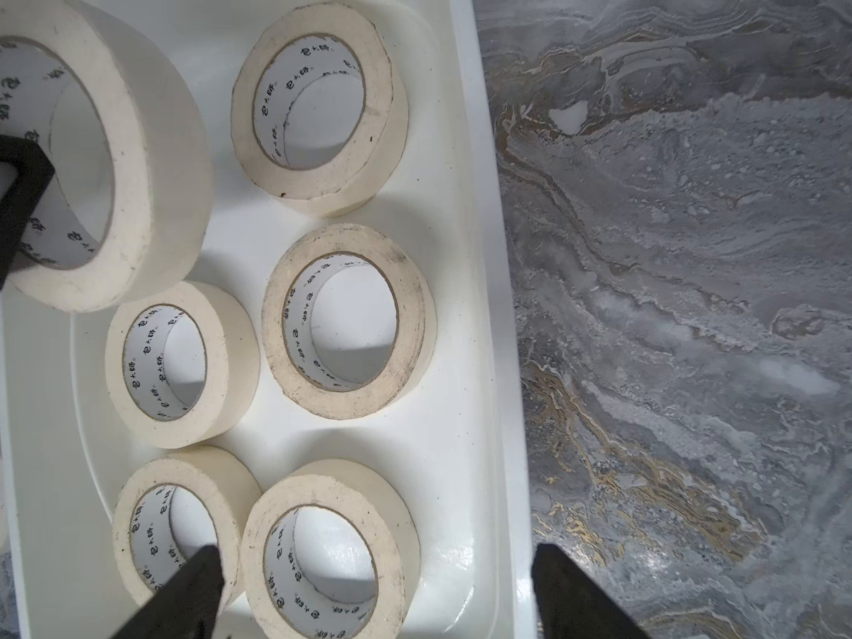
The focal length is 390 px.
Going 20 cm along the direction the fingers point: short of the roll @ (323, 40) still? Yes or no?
Yes.
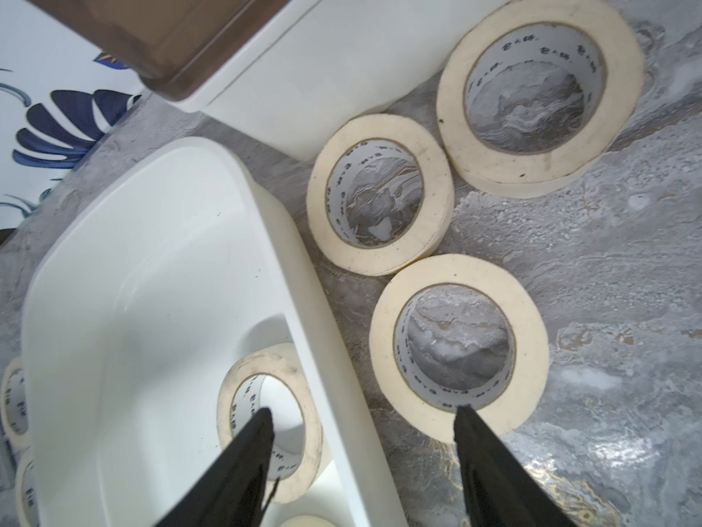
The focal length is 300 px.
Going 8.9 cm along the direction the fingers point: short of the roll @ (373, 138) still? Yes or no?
Yes.
